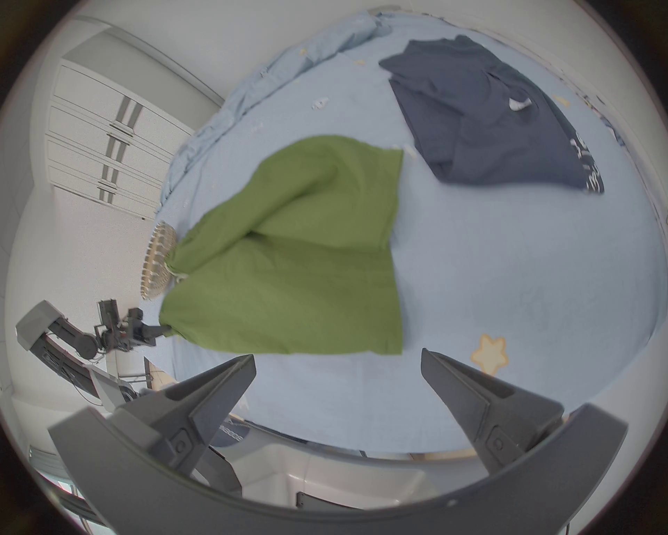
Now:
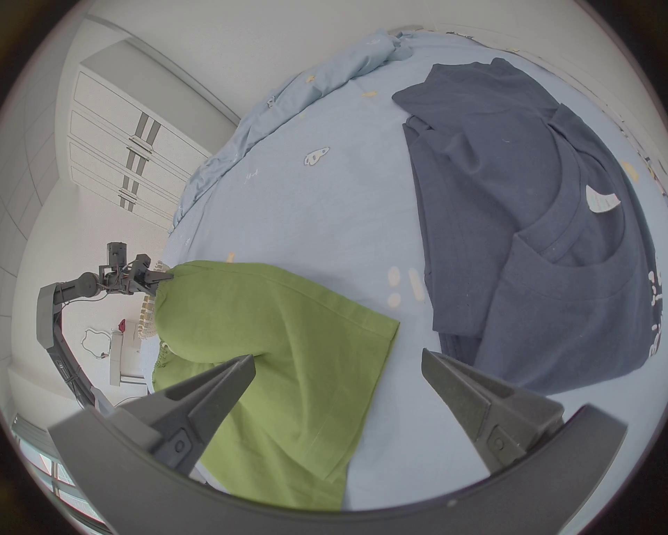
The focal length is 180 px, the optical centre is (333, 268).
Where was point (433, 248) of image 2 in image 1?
[416, 131]
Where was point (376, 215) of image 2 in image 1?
[377, 126]
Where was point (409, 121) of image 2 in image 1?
[393, 77]
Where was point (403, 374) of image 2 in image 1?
[415, 193]
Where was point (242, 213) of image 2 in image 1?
[255, 154]
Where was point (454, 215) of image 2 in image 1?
[426, 117]
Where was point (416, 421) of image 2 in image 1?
[433, 218]
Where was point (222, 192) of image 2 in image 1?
[222, 150]
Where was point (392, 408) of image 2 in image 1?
[414, 215]
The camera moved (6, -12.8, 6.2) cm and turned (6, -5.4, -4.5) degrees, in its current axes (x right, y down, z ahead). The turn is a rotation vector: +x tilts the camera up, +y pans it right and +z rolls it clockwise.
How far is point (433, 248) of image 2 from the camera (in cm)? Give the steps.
Match in image 1: (416, 131)
Lens distortion: too large to triangulate
Estimated depth ~ 12.1 cm
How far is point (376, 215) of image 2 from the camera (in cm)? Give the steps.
Match in image 1: (377, 126)
Lens distortion: too large to triangulate
Estimated depth ~ 17.0 cm
